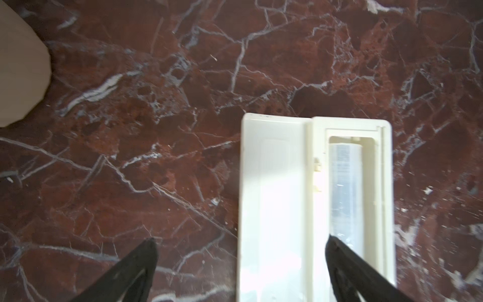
[request] State whether the translucent plastic wrap roll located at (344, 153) appears left or right of the gripper.
[reply] Right.
[request] Determine if the end effector, advanced 0.042 m along its pointing direction, would still be short of the translucent plastic wrap roll. Yes or no?
[reply] Yes.
